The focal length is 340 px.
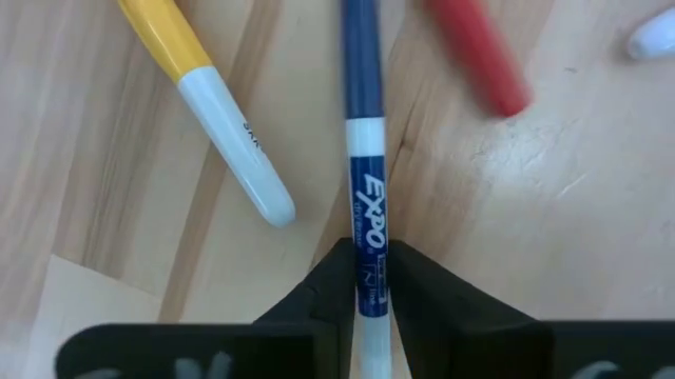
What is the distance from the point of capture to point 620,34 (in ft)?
0.27

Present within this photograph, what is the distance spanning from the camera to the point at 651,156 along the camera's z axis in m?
0.09

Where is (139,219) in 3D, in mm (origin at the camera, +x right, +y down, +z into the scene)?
(-58, 8, 100)

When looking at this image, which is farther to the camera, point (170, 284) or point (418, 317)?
point (170, 284)

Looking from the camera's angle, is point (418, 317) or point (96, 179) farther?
point (96, 179)

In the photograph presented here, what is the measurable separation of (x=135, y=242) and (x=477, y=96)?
0.10 m

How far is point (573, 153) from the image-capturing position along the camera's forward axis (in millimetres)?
89

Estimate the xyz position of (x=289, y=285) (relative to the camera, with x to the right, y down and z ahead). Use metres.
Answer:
(-0.014, 0.028, 0.100)

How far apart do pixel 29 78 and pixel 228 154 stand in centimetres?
6.3

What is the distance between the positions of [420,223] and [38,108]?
0.11 metres

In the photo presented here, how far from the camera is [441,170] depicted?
92mm

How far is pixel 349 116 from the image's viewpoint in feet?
0.28

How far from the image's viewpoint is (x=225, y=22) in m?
0.09

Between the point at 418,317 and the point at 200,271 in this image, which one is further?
the point at 200,271

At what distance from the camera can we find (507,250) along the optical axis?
0.10 m

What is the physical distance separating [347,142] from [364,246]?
0.03 meters

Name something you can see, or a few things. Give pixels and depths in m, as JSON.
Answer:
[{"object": "red marker", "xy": [480, 53], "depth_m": 0.084}, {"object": "dark blue marker", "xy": [364, 126], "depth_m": 0.085}, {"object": "yellow marker", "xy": [212, 105], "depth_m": 0.083}]

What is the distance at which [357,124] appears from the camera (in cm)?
8.5
